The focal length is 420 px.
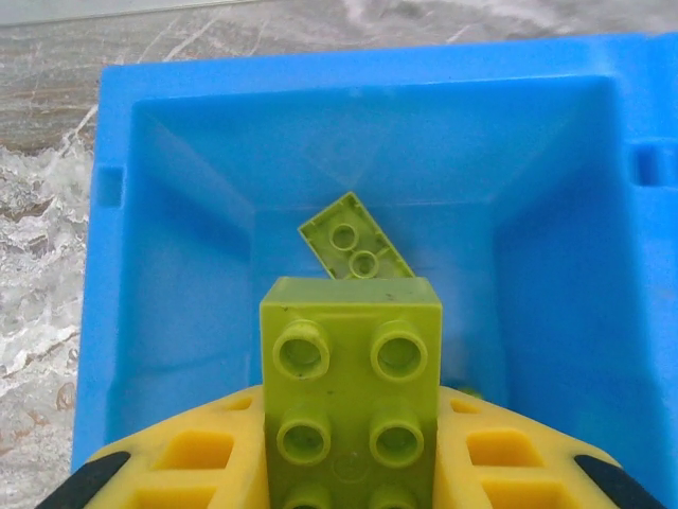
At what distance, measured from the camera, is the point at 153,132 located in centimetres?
12.4

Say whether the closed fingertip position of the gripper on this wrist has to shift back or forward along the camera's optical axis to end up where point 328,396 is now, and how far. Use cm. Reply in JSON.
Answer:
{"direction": "back", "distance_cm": 2.4}

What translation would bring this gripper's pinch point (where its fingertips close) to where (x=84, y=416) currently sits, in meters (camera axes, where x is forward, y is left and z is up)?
(0.013, 0.068, -0.007)

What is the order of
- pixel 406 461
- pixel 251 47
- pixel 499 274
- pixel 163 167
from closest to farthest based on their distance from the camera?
pixel 406 461 → pixel 163 167 → pixel 499 274 → pixel 251 47

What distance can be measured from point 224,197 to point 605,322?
0.145m

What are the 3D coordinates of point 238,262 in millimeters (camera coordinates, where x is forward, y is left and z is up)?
(198, 50, -3)

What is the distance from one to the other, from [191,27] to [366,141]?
17.9 centimetres

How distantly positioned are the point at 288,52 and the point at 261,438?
22.9cm

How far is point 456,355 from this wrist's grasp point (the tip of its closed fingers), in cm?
12.1

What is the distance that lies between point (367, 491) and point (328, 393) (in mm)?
20

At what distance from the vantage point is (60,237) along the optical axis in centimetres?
23.0

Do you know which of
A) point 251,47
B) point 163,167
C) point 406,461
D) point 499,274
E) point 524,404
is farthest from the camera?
point 251,47

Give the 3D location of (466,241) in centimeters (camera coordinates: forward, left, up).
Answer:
(20.9, -6.1, 0.7)

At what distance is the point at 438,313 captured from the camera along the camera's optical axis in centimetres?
6.7

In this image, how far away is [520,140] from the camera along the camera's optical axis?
14.0cm

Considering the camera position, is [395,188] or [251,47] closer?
[395,188]

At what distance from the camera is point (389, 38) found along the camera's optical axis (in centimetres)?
23.9

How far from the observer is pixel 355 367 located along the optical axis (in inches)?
2.69

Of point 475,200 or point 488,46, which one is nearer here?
point 488,46

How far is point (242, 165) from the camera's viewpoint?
162 mm

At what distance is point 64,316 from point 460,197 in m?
0.218

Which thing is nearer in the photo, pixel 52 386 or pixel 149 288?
pixel 149 288

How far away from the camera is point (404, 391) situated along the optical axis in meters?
0.069

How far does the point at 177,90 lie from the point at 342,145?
2.22 inches

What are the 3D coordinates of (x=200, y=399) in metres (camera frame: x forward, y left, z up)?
(0.158, 0.055, -0.055)

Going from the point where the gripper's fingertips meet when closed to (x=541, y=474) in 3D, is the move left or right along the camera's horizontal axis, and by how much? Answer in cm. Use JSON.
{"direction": "right", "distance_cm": 2.6}

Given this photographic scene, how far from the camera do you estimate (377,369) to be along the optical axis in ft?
0.215
